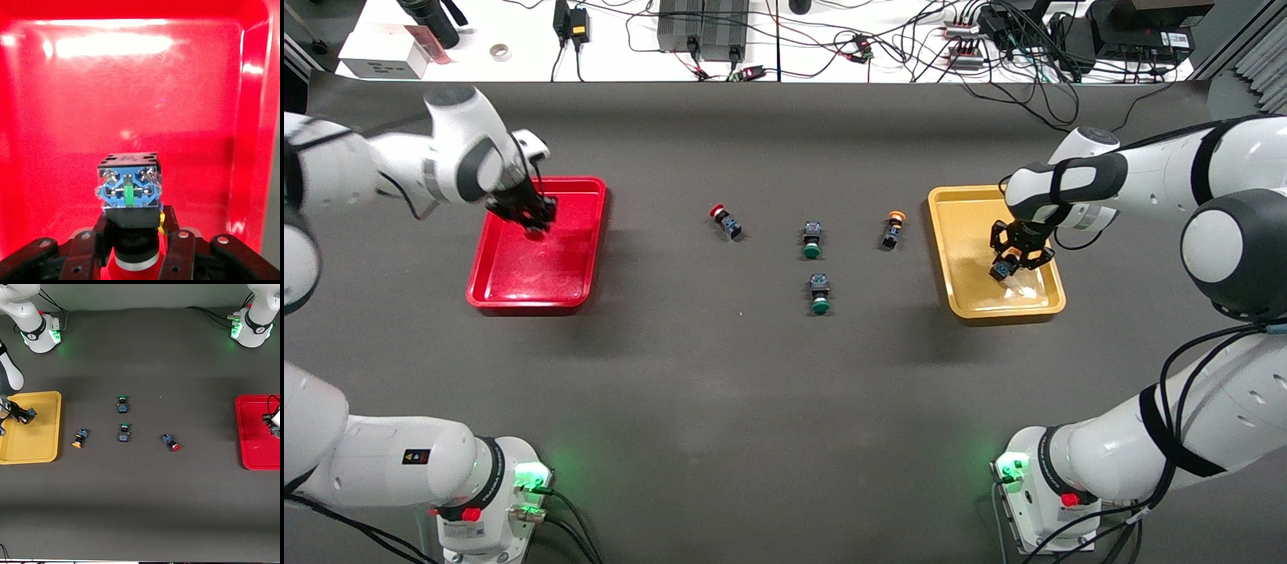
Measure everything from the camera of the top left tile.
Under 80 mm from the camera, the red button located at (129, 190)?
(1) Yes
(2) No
2
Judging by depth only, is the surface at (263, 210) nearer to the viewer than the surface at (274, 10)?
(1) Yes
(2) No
2
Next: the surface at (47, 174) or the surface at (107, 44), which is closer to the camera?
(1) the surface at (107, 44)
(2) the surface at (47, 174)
1
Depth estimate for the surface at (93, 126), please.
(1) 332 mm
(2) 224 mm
2
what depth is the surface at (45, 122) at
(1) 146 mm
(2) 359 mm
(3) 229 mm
3
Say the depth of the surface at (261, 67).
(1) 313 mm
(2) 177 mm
2
